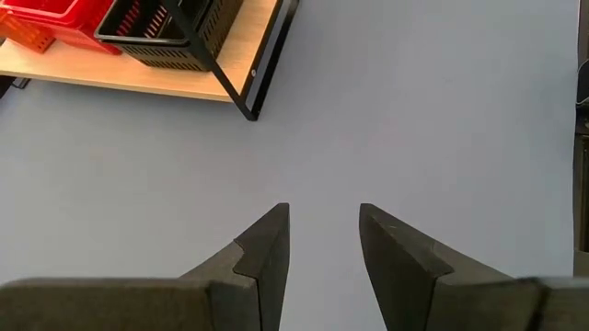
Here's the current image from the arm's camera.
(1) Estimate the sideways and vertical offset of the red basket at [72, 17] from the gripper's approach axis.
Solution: left: 23.6 cm, up: 9.7 cm
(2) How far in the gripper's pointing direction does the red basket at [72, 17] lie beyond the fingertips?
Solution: 23.1 cm
